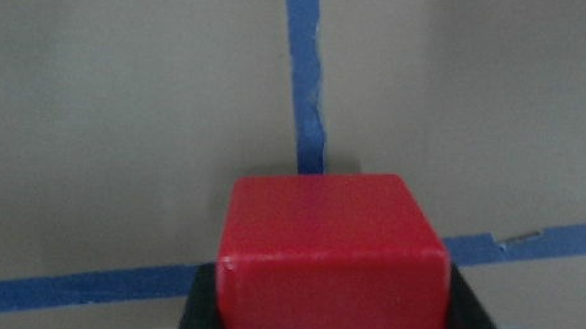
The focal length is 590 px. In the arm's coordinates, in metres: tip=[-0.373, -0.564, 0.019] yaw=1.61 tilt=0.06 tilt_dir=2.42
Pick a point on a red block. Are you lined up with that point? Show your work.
Red block: pixel (333, 266)
Where the gripper would land: (323, 294)
Offset right in the image ~ -0.001 m
Offset up in the image ~ 0.021 m
Image right, in the arm's axes = (cos(yaw), sin(yaw)) = (cos(1.61), sin(1.61)) = (-0.039, 0.999)
Image up, in the arm's axes = (-sin(yaw), cos(yaw)) = (-0.999, -0.039)
Move = offset right * image right + offset up * image up = -0.001 * (-0.039, 0.999) + 0.021 * (-0.999, -0.039) = (-0.021, -0.002) m
Goal = tip + move = (-0.373, -0.564) + (-0.021, -0.002) = (-0.394, -0.566) m
Length of the move = sqrt((-0.021)**2 + (-0.002)**2) = 0.021 m
Lined up (within 0.02 m)? 0.021 >= 0.02, so no
